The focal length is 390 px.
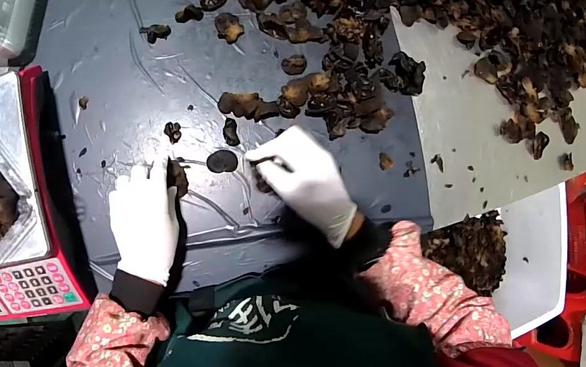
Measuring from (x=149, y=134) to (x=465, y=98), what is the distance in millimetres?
474

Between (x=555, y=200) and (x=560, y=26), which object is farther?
(x=555, y=200)

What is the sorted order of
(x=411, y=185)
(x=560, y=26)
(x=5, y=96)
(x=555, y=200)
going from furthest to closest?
(x=555, y=200)
(x=560, y=26)
(x=411, y=185)
(x=5, y=96)

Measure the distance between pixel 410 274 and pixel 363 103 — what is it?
23.3cm

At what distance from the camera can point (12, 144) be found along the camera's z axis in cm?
34.3

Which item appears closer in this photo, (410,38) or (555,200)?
(410,38)

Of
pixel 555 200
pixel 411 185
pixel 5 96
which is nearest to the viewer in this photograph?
pixel 5 96

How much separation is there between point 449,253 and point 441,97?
0.573 metres

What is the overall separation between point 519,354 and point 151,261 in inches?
15.69

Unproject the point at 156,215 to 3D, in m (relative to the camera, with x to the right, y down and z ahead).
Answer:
(-0.148, 0.035, 0.403)

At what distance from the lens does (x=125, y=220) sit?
1.336 ft

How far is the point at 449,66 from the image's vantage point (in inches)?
21.84

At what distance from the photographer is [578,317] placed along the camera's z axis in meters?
1.129

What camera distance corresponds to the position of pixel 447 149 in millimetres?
553

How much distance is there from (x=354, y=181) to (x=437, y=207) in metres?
0.141

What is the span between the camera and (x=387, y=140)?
53.1cm

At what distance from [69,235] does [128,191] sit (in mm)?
112

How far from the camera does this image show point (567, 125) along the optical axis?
0.592 m

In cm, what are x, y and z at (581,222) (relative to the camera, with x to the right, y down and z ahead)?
(131.1, 18.4, 137.6)

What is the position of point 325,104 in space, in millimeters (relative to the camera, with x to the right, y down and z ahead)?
(44, -103, 499)

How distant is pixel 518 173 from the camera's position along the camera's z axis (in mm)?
586

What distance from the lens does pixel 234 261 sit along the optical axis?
1.641 ft
